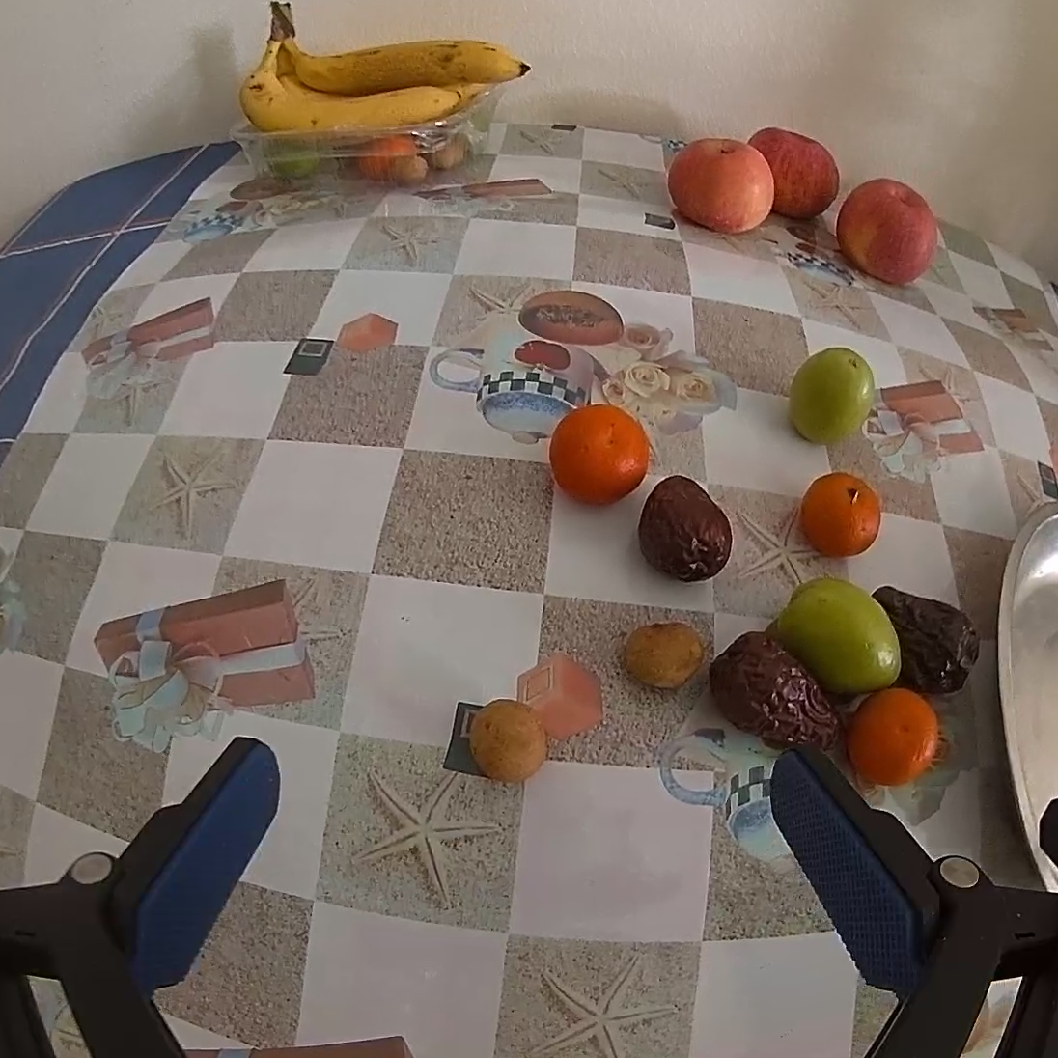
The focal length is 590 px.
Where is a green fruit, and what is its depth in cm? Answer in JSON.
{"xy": [834, 383], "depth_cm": 22.5}
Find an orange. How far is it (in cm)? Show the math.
Pixel: (598, 453)
Edge pixels: (599, 404), (599, 504)
Span in pixels = 504 - 404 = 100 px
Physical span ≈ 3.9 cm
Distance from the camera = focal length × physical span / span in pixels = 590 × 3.9 / 100 = 23.0 cm
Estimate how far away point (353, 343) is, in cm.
27.7
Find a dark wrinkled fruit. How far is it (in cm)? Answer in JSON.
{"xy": [935, 636], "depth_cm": 19.1}
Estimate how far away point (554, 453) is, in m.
0.23
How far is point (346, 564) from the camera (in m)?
0.23
